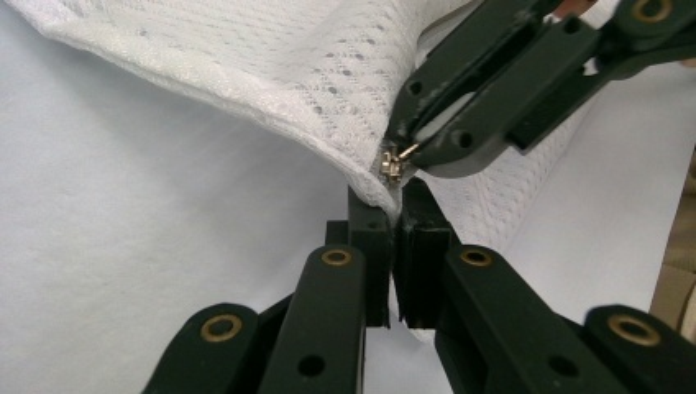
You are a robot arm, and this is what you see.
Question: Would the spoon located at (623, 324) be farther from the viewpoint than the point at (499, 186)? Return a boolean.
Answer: Spoon not found.

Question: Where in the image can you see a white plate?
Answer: Not in this picture.

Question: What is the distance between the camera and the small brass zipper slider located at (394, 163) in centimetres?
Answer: 7.7 centimeters.

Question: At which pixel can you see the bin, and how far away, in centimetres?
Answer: No bin in view.

